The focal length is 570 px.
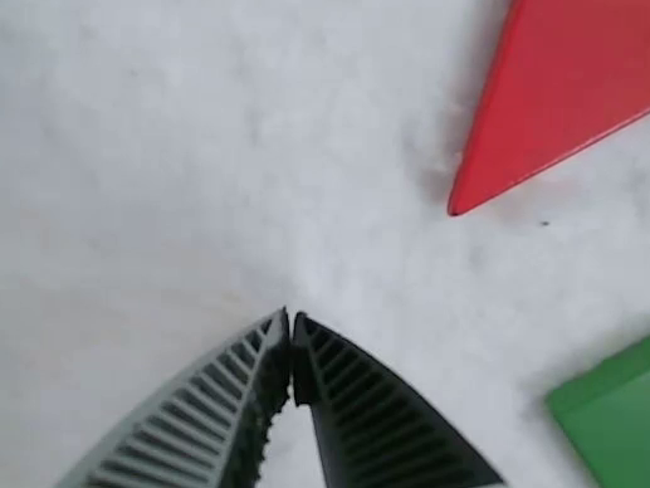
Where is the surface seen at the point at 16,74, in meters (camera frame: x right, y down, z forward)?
(-0.069, -0.038, 0.126)

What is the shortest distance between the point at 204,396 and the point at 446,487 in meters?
0.041

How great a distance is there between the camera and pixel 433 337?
5.25 inches

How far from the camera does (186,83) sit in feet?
0.407

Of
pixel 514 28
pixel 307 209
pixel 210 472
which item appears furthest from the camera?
pixel 307 209

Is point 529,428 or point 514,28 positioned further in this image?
point 529,428

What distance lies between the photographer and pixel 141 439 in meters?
0.088

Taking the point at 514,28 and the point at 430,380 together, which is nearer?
the point at 514,28

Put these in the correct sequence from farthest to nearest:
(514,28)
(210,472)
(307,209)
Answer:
(307,209), (514,28), (210,472)

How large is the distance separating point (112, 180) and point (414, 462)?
0.090 m

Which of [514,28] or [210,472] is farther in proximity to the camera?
[514,28]

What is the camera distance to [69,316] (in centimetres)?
13.8

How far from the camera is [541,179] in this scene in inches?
4.86

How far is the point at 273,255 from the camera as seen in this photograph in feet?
0.432

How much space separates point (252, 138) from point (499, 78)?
0.053 meters

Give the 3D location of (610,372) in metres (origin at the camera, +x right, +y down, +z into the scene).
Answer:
(0.063, 0.028, 0.127)

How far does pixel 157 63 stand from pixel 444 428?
9.4cm

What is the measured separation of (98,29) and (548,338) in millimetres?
122

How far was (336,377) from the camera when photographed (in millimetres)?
105

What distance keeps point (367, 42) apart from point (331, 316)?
2.44 inches

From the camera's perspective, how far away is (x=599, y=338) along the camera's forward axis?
131 mm

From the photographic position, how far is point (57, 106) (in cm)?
12.7

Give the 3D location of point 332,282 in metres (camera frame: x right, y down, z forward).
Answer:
(0.002, 0.009, 0.132)
